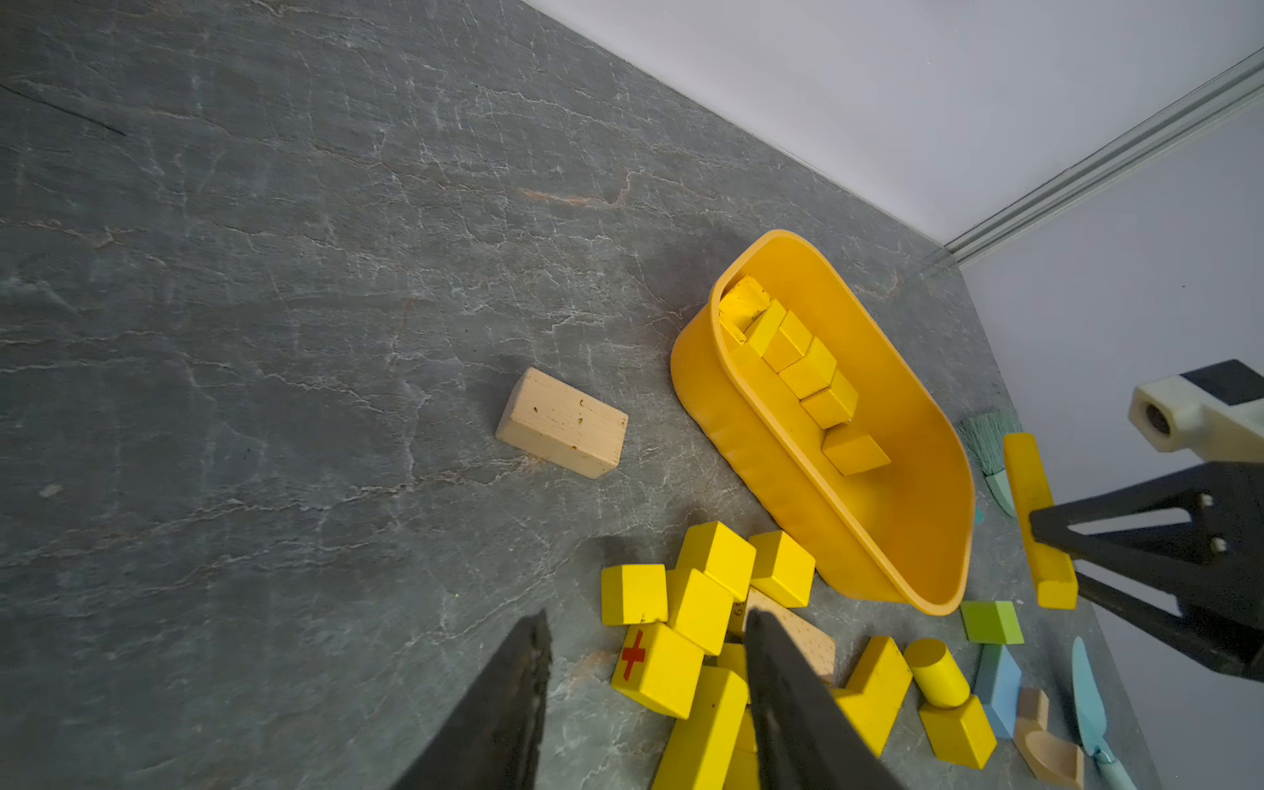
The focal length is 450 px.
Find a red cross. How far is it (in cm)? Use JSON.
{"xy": [634, 654], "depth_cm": 21.3}
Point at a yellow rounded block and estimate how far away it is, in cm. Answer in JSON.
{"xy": [783, 571], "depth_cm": 25.9}
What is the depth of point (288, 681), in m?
0.162
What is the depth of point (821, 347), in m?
0.356
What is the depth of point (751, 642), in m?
0.091
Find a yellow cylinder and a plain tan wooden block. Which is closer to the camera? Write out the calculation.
Yellow cylinder: at (941, 681), depth ≈ 30.5 cm
Plain tan wooden block: at (555, 421), depth ≈ 21.9 cm
Depths: 21.9 < 30.5
Answer: plain tan wooden block
